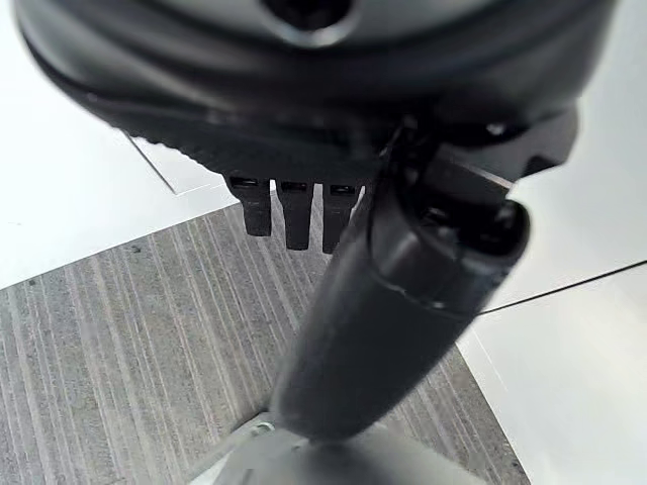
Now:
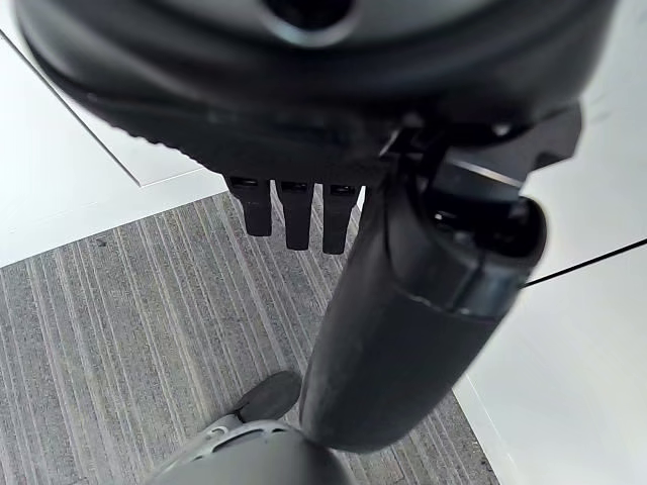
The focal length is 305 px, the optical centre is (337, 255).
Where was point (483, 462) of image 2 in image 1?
[515, 464]
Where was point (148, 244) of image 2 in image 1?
[180, 249]
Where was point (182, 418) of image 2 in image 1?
[216, 419]
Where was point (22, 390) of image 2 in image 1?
[61, 392]
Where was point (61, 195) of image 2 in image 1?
[101, 204]
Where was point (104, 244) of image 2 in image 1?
[139, 250]
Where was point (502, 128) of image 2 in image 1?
on the gripper
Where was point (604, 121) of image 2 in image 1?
out of view
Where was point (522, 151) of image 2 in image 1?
on the gripper
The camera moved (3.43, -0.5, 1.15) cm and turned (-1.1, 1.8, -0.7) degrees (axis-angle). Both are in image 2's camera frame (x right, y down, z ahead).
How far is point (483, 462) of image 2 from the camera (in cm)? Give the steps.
In image 1: (515, 464)
Lens distortion: small
Without the rotation = (515, 464) rotated by (1.1, -1.8, 0.7) degrees = (498, 454)
Disparity in x = 498 - 483 = 15 px
Pixels from centre = 498 - 337 = 161 px
Depth = (focal length * move right - pixels from centre * move ahead) / disparity = (305 * 3.43 - 161 * 1.15) / 15 = (1046.15 - 185.15) / 15 = 861 / 15 = 57.4 cm
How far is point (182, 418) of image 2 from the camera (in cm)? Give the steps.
In image 1: (216, 419)
Lens distortion: small
Without the rotation = (216, 419) rotated by (1.1, -1.8, 0.7) degrees = (204, 412)
Disparity in x = 204 - 182 = 22 px
Pixels from centre = 204 - 337 = -133 px
Depth = (focal length * move right - pixels from centre * move ahead) / disparity = (305 * 3.43 - (-133) * 1.15) / 22 = (1046.15 - (-152.95)) / 22 = 1199.1 / 22 = 54.5 cm
